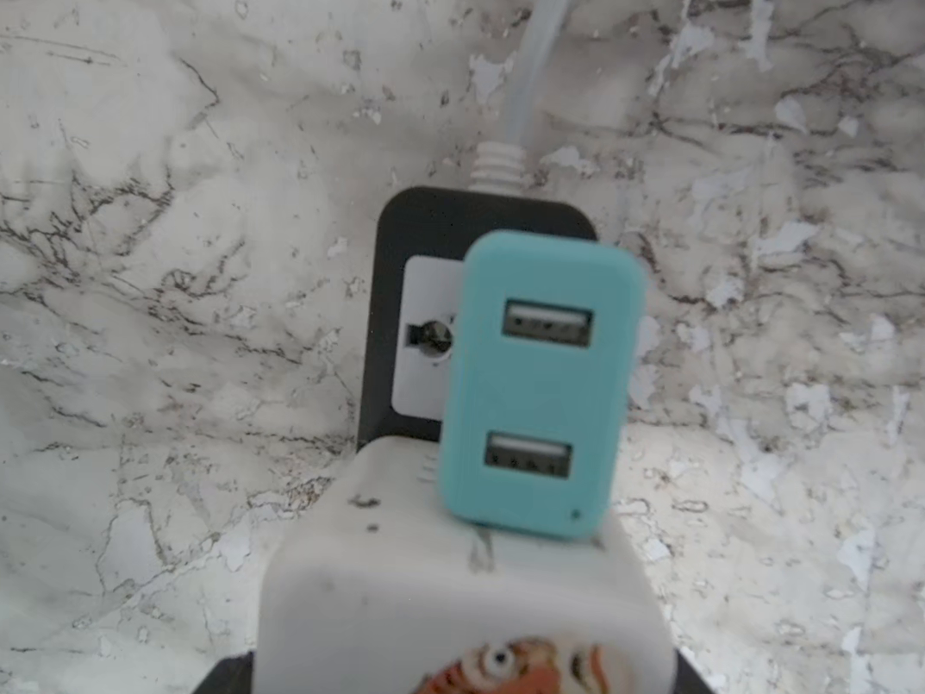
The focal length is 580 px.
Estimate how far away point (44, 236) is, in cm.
17.0
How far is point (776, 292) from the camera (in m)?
0.150
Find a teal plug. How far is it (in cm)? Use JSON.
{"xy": [553, 293], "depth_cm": 7.8}
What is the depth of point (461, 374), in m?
0.082
